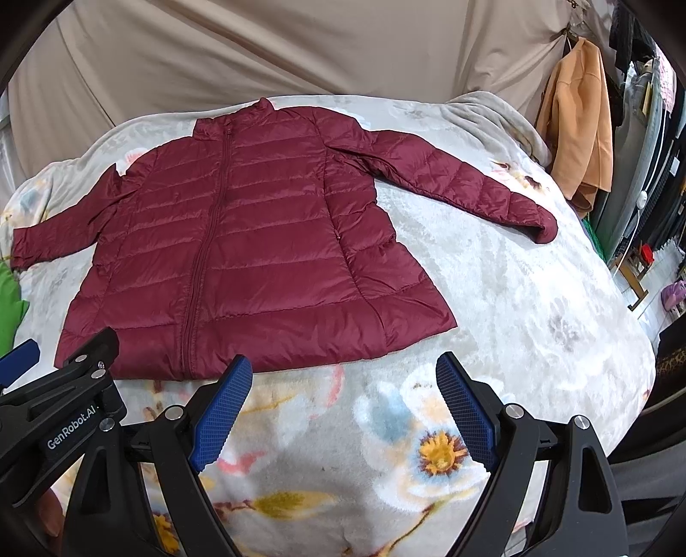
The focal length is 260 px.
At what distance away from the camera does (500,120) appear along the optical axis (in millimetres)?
556

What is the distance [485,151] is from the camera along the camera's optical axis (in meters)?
0.538

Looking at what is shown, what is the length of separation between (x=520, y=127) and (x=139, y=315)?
3.119ft

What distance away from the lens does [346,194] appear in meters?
0.374

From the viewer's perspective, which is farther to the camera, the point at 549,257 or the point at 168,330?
the point at 549,257

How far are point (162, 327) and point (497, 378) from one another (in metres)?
0.364

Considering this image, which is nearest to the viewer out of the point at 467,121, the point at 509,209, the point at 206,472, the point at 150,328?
the point at 206,472

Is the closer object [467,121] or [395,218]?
[395,218]

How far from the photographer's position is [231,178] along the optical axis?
385 millimetres

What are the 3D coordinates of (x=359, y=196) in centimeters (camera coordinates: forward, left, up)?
(37.0, -2.2, 13.4)

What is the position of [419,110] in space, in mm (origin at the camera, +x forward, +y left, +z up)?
(599, -210, 496)

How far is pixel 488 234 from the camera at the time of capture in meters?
0.378

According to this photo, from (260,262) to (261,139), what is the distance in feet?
1.030

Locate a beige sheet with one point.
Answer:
(299, 56)

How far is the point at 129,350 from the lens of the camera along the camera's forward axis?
0.201 m

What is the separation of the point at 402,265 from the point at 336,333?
0.116 m

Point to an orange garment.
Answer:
[578,120]

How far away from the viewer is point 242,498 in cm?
16.7

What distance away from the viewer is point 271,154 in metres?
0.421
